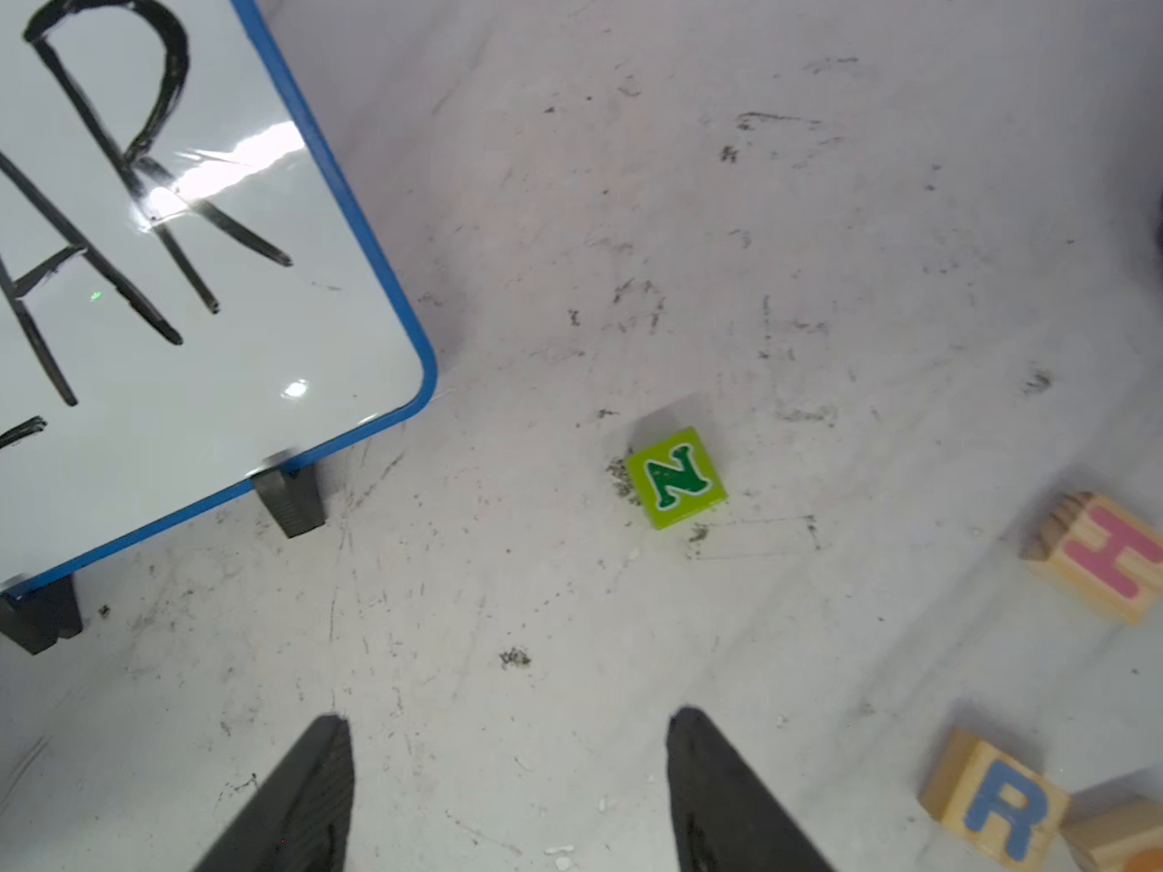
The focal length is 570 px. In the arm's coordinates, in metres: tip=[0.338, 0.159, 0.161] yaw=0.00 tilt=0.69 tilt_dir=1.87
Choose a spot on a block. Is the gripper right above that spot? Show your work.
Block: pixel (985, 795)
Spot straight below the gripper: (588, 625)
Offset right in the image ≈ 0.130 m
Offset up in the image ≈ -0.043 m
Image right, in the arm's axes = (cos(yaw), sin(yaw)) = (cos(0.00), sin(0.00)) = (1.000, 0.000)
Image up, in the arm's axes = (-sin(yaw), cos(yaw)) = (0.000, 1.000)
Move = offset right × image right + offset up × image up = 0.130 × (1.000, 0.000) + (-0.043) × (0.000, 1.000) = (0.130, -0.043) m
Target = tip + move = (0.338, 0.159) + (0.130, -0.043) = (0.468, 0.116) m
Length of the move = √(0.130² + (-0.043)²) = 0.137 m
Lined up (within 0.02 m)? 0.137 ≥ 0.02, so no
